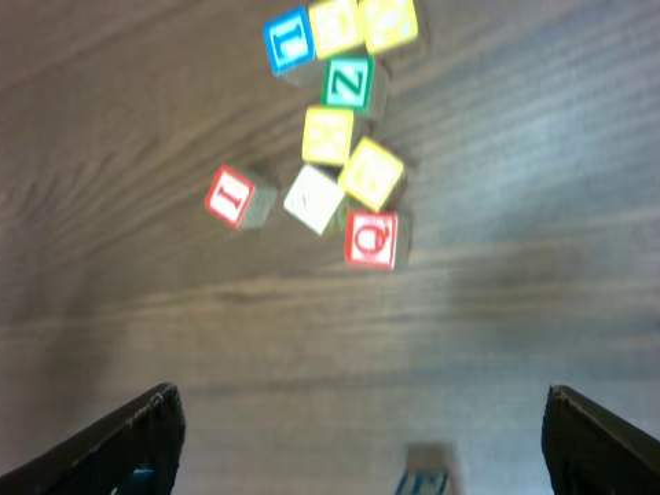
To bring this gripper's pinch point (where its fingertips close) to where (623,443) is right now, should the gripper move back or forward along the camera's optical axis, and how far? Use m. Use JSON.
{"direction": "back", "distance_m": 0.030}

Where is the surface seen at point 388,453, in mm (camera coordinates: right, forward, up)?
(38, 287, -133)

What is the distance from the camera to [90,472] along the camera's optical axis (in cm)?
6.6

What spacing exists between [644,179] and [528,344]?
0.11 m

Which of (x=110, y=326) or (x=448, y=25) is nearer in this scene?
(x=448, y=25)

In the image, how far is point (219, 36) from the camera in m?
0.32

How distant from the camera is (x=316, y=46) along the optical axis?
259 millimetres

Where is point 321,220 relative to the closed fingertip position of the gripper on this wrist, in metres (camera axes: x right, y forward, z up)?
(-0.011, 0.169, 0.050)

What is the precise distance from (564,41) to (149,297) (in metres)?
0.34

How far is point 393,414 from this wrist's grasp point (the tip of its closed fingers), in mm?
205

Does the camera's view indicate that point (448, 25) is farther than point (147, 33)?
No

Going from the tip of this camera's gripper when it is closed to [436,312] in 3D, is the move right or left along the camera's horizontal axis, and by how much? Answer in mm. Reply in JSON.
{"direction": "right", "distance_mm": 59}

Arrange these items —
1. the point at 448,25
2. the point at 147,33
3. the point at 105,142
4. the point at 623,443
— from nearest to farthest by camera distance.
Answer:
1. the point at 623,443
2. the point at 448,25
3. the point at 147,33
4. the point at 105,142

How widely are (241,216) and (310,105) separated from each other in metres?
0.09

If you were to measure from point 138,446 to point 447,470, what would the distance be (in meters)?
0.24

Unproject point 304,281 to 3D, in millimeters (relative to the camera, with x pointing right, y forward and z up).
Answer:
(-17, 305, -23)

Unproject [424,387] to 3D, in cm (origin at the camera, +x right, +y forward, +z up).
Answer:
(5.9, 27.4, -8.7)

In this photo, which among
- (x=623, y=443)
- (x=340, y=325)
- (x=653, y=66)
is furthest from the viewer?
(x=340, y=325)

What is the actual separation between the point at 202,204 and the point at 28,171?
0.20 m

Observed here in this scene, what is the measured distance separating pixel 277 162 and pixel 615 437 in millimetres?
270

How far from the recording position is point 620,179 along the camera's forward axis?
0.22 m

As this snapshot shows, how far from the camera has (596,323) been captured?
23.3 cm

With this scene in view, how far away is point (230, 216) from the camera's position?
28.9cm

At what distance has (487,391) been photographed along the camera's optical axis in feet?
0.85

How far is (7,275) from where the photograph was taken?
433 millimetres

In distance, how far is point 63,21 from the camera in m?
0.39

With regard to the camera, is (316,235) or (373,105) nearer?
(373,105)
